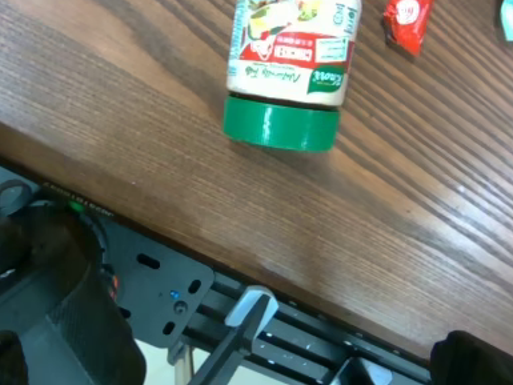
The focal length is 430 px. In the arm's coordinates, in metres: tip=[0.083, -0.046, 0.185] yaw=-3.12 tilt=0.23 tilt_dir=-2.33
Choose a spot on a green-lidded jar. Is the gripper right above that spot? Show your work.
Green-lidded jar: at (297, 12)
Spot straight below the gripper: (184, 164)
Offset right in the picture ≈ 0.052 m
Offset up in the picture ≈ 0.088 m
Picture right, in the arm's axes = (cos(yaw), sin(yaw)) = (cos(-3.12), sin(-3.12)) = (-1.000, -0.022)
Picture up, in the arm's axes = (-sin(yaw), cos(yaw)) = (0.022, -1.000)
Move = offset right · picture right + offset up · picture up = 0.052 · (-1.000, -0.022) + 0.088 · (0.022, -1.000) = (-0.050, -0.089) m
Target = tip + move = (0.083, -0.046) + (-0.050, -0.089) = (0.033, -0.135) m
Distance to move = √((-0.050)² + (-0.089)²) = 0.102 m
Lined up (within 0.02 m)? 0.102 ≥ 0.02, so no
